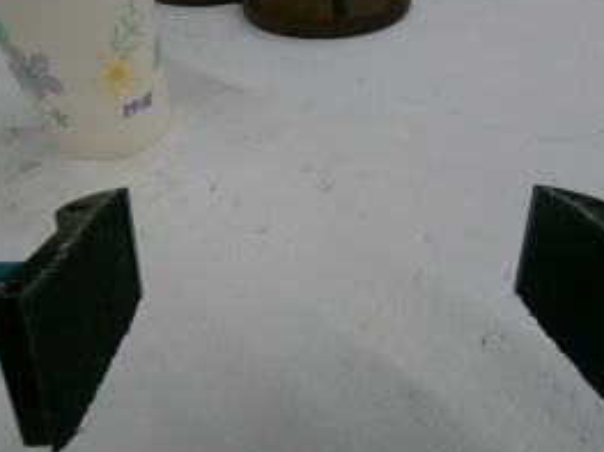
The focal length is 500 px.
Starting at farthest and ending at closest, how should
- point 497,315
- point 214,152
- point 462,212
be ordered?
point 214,152 > point 462,212 > point 497,315

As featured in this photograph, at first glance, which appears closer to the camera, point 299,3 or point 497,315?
point 497,315

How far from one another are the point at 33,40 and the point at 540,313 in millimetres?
175

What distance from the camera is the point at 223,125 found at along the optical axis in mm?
227

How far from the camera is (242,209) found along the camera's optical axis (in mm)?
184

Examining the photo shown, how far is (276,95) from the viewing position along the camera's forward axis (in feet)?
0.803

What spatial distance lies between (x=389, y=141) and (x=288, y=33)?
0.117 metres

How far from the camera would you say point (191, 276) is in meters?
0.162

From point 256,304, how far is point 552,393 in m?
0.085

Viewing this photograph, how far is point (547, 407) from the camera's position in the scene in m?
0.127

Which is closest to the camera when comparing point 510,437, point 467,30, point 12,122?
point 510,437

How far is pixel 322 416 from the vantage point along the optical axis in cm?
12.7

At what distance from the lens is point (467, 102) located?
23.4 cm

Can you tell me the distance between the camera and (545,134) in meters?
0.214

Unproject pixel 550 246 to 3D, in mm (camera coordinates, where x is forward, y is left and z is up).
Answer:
(97, -48, -4)

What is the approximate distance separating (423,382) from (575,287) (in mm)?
55

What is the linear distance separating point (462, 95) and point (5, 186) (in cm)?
20.5

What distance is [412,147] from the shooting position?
0.210 m

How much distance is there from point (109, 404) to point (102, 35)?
0.124m

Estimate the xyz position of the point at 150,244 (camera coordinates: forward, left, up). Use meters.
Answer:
(0.173, 0.053, -0.006)

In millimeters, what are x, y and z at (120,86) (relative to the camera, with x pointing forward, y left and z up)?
(191, 70, 54)

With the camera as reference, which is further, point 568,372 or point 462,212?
point 462,212

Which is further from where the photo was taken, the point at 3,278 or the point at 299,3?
the point at 299,3
